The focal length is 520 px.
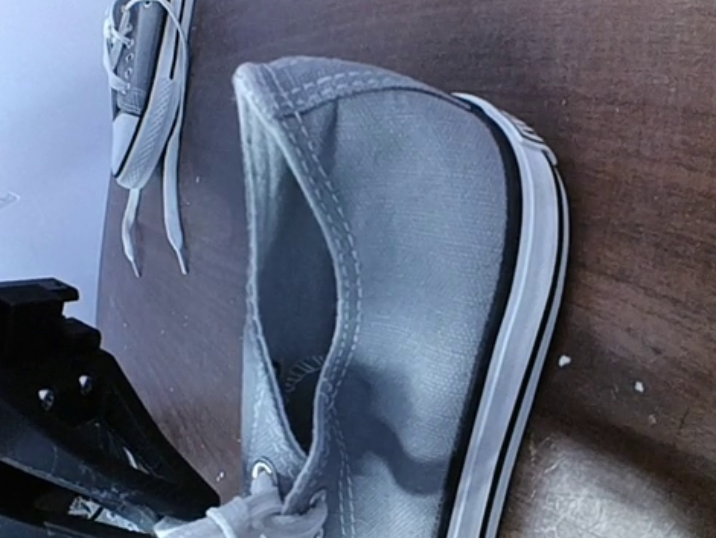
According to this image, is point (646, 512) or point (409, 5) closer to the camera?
point (646, 512)

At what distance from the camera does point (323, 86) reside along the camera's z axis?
0.104 metres

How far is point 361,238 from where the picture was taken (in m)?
0.117

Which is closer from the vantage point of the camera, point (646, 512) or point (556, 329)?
point (646, 512)

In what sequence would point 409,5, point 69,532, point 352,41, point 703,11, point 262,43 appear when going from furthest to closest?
1. point 262,43
2. point 352,41
3. point 409,5
4. point 69,532
5. point 703,11

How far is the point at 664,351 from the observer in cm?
10.1

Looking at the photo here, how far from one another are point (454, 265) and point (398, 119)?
34 millimetres

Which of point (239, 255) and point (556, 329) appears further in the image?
point (239, 255)

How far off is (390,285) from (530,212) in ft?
0.117

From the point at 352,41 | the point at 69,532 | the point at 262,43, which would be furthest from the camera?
the point at 262,43

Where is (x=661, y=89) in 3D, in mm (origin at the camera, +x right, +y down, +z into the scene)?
(72, -44, 104)

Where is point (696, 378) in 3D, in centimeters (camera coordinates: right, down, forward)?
(7.4, 2.3, 9.4)

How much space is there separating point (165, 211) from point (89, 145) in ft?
1.211

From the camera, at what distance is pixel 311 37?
23.3 cm

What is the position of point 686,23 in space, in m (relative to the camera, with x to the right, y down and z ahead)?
(0.078, -0.060, 0.098)

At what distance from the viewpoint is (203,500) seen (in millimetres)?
145

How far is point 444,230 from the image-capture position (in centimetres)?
11.0

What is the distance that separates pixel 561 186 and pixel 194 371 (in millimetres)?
275

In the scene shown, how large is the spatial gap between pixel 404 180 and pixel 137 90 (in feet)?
1.118

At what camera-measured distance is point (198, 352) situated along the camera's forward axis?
12.60 inches

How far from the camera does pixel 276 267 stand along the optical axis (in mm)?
123

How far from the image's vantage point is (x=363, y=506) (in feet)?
0.415

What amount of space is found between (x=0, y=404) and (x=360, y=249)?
11.4 cm
